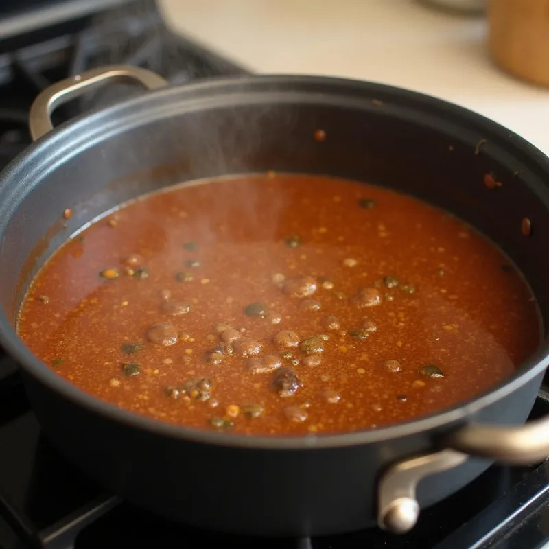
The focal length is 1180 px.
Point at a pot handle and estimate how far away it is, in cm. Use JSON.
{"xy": [82, 88], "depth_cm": 76.2}
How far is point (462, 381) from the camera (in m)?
0.69
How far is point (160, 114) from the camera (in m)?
0.78
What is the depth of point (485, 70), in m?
0.92
